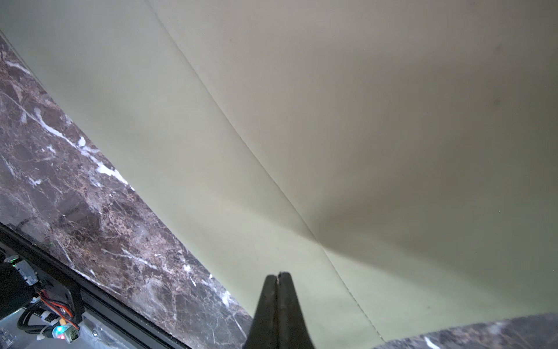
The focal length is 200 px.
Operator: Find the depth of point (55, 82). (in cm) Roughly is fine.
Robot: approximately 16 cm
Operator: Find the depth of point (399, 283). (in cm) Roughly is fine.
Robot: approximately 11 cm
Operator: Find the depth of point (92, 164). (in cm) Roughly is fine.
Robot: approximately 18 cm
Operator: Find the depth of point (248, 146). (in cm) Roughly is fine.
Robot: approximately 12 cm
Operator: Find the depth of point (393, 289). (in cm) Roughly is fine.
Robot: approximately 12 cm
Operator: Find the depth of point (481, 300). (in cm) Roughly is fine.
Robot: approximately 10 cm
